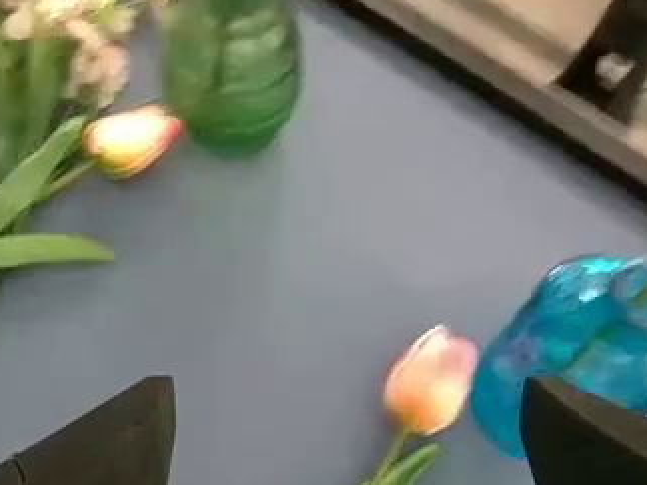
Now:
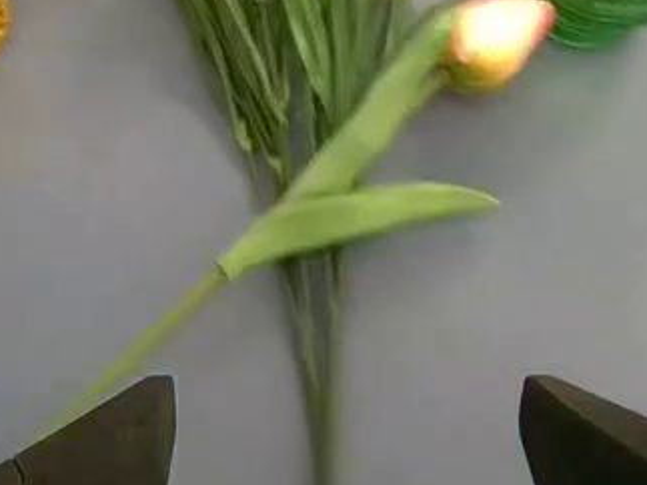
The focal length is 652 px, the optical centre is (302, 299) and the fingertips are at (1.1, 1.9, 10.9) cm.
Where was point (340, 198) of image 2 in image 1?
out of view
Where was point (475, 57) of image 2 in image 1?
[105, 151]
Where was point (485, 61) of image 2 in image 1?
[113, 154]
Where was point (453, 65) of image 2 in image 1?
[93, 156]
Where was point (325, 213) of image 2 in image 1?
out of view
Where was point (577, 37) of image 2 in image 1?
[210, 146]
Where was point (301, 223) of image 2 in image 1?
out of view
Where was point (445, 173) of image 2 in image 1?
[91, 234]
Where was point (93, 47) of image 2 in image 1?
out of view
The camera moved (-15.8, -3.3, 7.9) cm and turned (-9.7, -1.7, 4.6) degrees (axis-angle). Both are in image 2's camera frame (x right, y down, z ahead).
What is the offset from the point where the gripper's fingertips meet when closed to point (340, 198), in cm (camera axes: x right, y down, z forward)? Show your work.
Same point in image 1: out of view, so can't triangulate
Estimated depth ≈ 22.3 cm
Right of the camera = (x - centre x) · depth / focal length = (340 - 302) · 22.3 / 652 = 1.3 cm
Down from the camera = (y - centre y) · depth / focal length = (198 - 299) · 22.3 / 652 = -3.5 cm
From the fingertips = (right, down, depth) - fingertips = (1.3, -3.5, 22.3) - (1.1, 1.9, 10.9) = (0.2, -5.4, 11.4) cm
If I closed now, would that point be between the fingertips? no
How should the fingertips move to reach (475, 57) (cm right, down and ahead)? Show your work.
Same point in image 1: (105, 151)
Lens distortion: small
Corrected for the turn = (105, 151) rotated by (9.7, 1.7, -4.6) degrees = (100, 48)
Parallax in x = 100 - 475 = -375 px
Pixels from centre = 100 - 302 = -202 px
Depth = (focal length · move right - pixels from centre · move ahead) / parallax = (652 · (-15.8) - (-202) · 7.9) / (-375) = (-10301.6 - (-1595.8)) / (-375) = -8705.8 / (-375) = 23.2 cm
Right of the camera = (x - centre x) · depth / focal length = (475 - 302) · 23.2 / 652 = 6.2 cm
Down from the camera = (y - centre y) · depth / focal length = (57 - 299) · 23.2 / 652 = -8.6 cm
From the fingertips = (right, down, depth) - fingertips = (6.2, -8.6, 23.2) - (1.1, 1.9, 10.9) = (5.1, -10.5, 12.3) cm
If I closed now, would that point be between the fingertips? no
